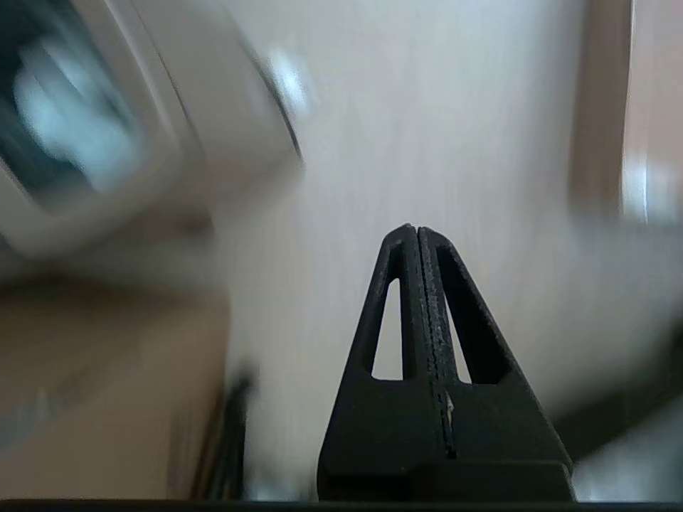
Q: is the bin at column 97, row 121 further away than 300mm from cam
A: Yep.
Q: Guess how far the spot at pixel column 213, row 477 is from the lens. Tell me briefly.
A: Roughly 690mm.
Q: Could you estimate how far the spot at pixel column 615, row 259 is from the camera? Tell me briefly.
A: Somewhere near 596mm.
